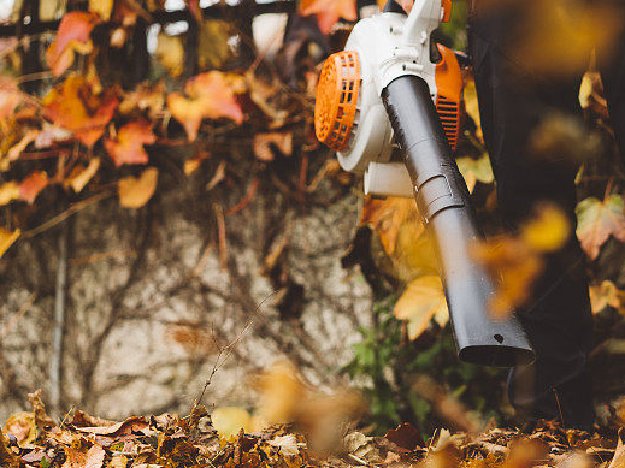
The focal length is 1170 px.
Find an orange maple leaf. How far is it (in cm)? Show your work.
Location: (205, 101)
Edge pixels: (172, 113), (236, 92)
Size in the image = √((236 − 172)² + (113 − 92)²) = 67 px
Physical size ≈ 17.6 cm
Distance from the camera = focal length × physical size / size in the image = 1170 × 17.6 / 67 = 307.3 cm
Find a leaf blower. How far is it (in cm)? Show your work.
Location: (416, 152)
Edge pixels: (369, 18), (495, 365)
Size in the image = √((495 − 369)² + (365 − 18)²) = 369 px
Physical size ≈ 71.9 cm
Distance from the camera = focal length × physical size / size in the image = 1170 × 71.9 / 369 = 228.0 cm
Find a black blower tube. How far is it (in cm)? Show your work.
Location: (452, 229)
Edge pixels: (399, 77), (500, 366)
Size in the image = √((500 − 399)² + (366 − 77)²) = 306 px
Physical size ≈ 55.4 cm
Distance from the camera = focal length × physical size / size in the image = 1170 × 55.4 / 306 = 211.8 cm
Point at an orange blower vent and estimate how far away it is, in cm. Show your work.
Location: (449, 94)
Edge pixels: (446, 47), (453, 149)
Size in the image = √((453 − 446)² + (149 − 47)²) = 102 px
Physical size ≈ 20.6 cm
Distance from the camera = focal length × physical size / size in the image = 1170 × 20.6 / 102 = 236.3 cm
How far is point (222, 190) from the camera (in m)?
3.218
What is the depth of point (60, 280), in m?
3.298
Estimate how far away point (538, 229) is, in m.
2.409
